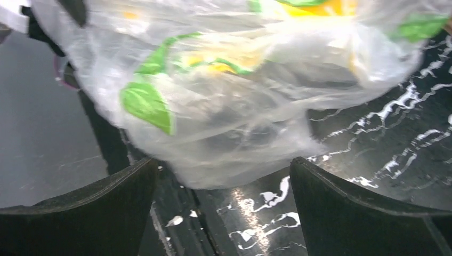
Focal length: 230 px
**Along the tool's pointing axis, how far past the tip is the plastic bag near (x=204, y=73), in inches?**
0.3

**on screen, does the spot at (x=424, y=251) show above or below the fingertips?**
below

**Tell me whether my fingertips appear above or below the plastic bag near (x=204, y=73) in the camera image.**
below

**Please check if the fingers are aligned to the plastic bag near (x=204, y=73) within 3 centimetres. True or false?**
false

